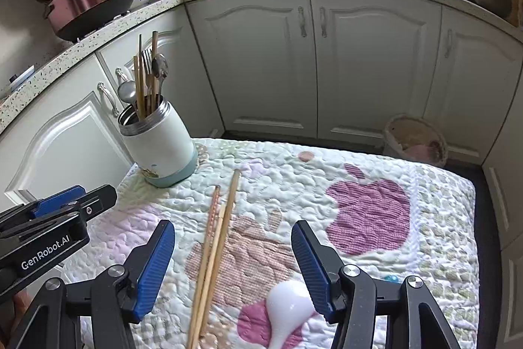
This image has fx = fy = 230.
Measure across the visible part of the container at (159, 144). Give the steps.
Real size ≈ 9.6 cm
Edge pixels: (130, 154), (185, 127)
Size in pixels = √((185 − 130)² + (154 − 127)²) = 61 px
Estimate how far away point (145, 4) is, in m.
0.85
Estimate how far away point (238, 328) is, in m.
0.21
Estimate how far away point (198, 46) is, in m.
0.85
